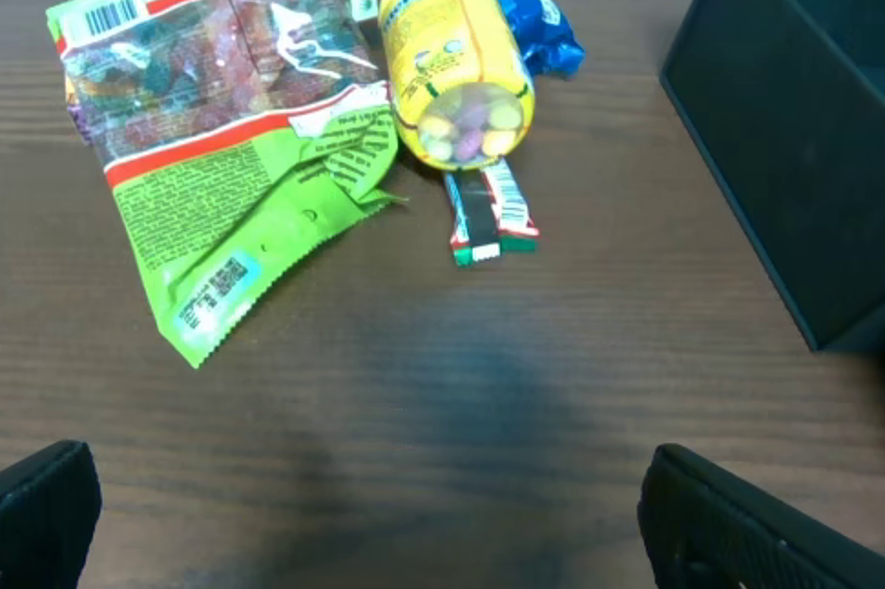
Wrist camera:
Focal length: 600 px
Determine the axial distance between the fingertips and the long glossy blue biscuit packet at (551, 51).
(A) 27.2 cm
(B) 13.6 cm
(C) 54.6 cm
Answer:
A
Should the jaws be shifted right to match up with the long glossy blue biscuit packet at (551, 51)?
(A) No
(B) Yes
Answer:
B
